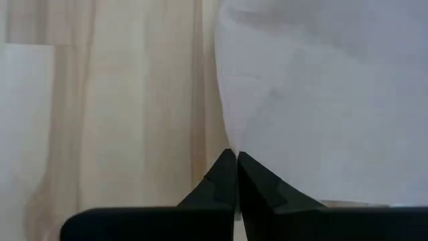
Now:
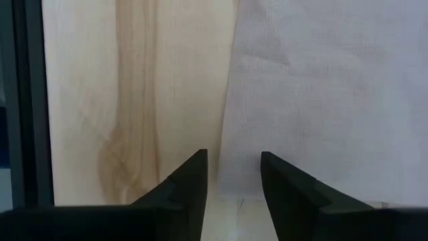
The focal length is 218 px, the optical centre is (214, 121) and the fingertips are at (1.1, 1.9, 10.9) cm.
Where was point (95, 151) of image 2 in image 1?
[22, 201]
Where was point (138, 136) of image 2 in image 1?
[63, 186]
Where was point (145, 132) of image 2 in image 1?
[69, 183]
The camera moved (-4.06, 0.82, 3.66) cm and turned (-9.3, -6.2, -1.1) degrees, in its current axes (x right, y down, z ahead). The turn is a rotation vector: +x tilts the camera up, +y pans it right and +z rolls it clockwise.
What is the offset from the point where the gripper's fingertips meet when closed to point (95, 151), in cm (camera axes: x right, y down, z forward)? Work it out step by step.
Same point in image 1: (22, 201)
Lens distortion: small
Corrected for the turn = (22, 201) rotated by (9.3, 6.2, 1.1) degrees = (66, 155)
Shift in x = 66 − 95 = -29 px
Pixels from centre = 66 − 214 = -148 px
Depth = (focal length × move right − pixels from centre × move ahead) ÷ shift = (218 × (-4.06) − (-148) × 3.66) ÷ (-29) = (-885.08 − (-541.68)) ÷ (-29) = -343.4 ÷ (-29) = 11.8 cm
Right of the camera = (x − centre x) × depth ÷ focal length = (95 − 214) × 11.8 ÷ 218 = -6.4 cm
Down from the camera = (y − centre y) × depth ÷ focal length = (151 − 121) × 11.8 ÷ 218 = 1.6 cm
Offset = (right, down, depth) − fingertips = (-6.4, 1.6, 11.8) − (1.1, 1.9, 10.9) = (-7.5, -0.3, 0.9) cm
Between the fingers? no
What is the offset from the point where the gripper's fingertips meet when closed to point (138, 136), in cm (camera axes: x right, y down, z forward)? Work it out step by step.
Same point in image 1: (63, 186)
Lens distortion: small
Corrected for the turn = (63, 186) rotated by (9.3, 6.2, 1.1) degrees = (99, 144)
Shift in x = 99 − 138 = -39 px
Pixels from centre = 99 − 214 = -115 px
Depth = (focal length × move right − pixels from centre × move ahead) ÷ shift = (218 × (-4.06) − (-115) × 3.66) ÷ (-39) = (-885.08 − (-420.9)) ÷ (-39) = -464.18 ÷ (-39) = 11.9 cm
Right of the camera = (x − centre x) × depth ÷ focal length = (138 − 214) × 11.9 ÷ 218 = -4.1 cm
Down from the camera = (y − centre y) × depth ÷ focal length = (136 − 121) × 11.9 ÷ 218 = 0.8 cm
Offset = (right, down, depth) − fingertips = (-4.1, 0.8, 11.9) − (1.1, 1.9, 10.9) = (-5.2, -1.1, 1.0) cm
Between the fingers? no
